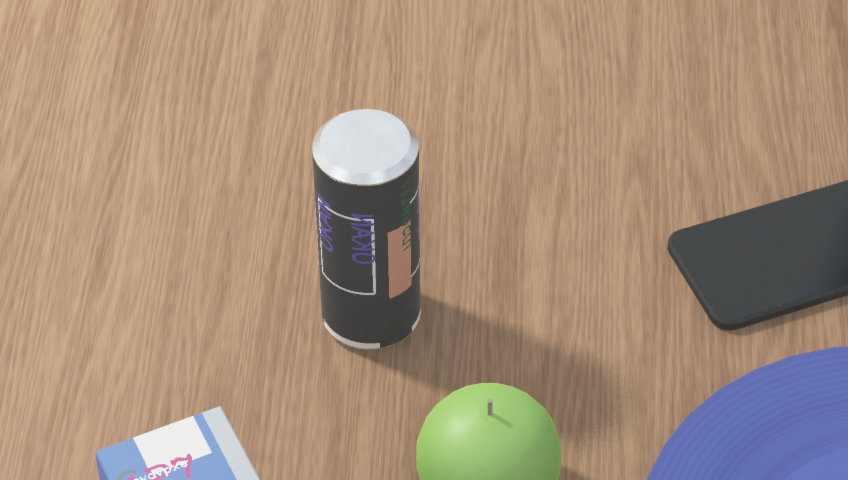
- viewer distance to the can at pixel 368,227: 1.18 m
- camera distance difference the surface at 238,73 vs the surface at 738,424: 0.20 m
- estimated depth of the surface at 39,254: 1.31 m
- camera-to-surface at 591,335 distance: 1.26 m
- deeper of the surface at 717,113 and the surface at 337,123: the surface at 717,113
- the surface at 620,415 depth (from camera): 1.23 m
